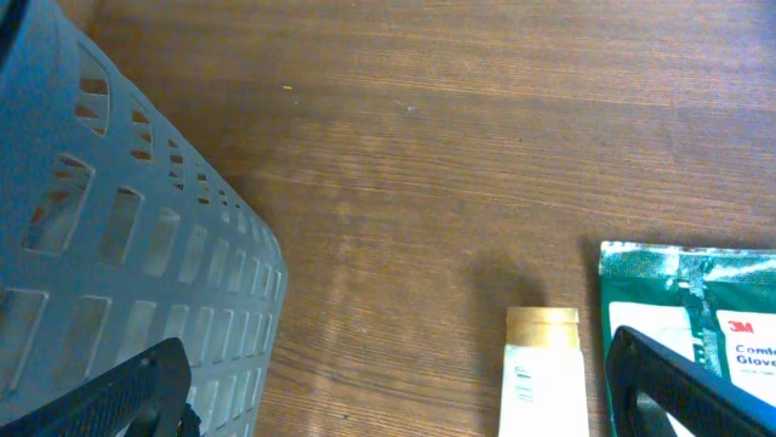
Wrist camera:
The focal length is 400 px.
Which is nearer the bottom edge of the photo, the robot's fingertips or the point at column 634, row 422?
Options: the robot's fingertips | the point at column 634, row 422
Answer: the point at column 634, row 422
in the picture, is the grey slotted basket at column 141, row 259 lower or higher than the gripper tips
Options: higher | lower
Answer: higher
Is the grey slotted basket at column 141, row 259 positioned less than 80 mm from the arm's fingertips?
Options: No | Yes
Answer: No
